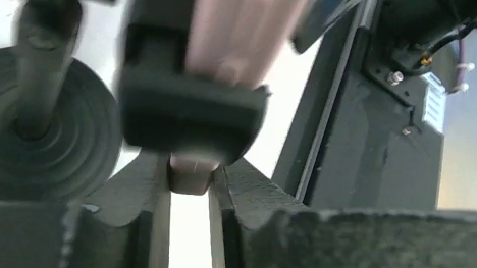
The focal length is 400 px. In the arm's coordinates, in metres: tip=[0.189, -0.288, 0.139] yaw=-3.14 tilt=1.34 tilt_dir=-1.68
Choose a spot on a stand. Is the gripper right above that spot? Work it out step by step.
Stand: at (19, 126)
Going straight down, the gripper lands at: (106, 188)
Gap right in the image ≈ -0.057 m
Gap up in the image ≈ 0.028 m
Image right, in the arm's axes = (cos(yaw), sin(yaw)) = (cos(-3.14), sin(-3.14)) = (-1.000, -0.002)
Image up, in the arm's axes = (-sin(yaw), cos(yaw)) = (0.002, -1.000)
Move = gap right · image right + gap up · image up = -0.057 · (-1.000, -0.002) + 0.028 · (0.002, -1.000) = (0.057, -0.028) m
Target = tip + move = (0.189, -0.288) + (0.057, -0.028) = (0.246, -0.316) m
Distance to move = √(0.057² + (-0.028)²) = 0.064 m
Lined up (within 0.02 m)? 0.064 ≥ 0.02, so no
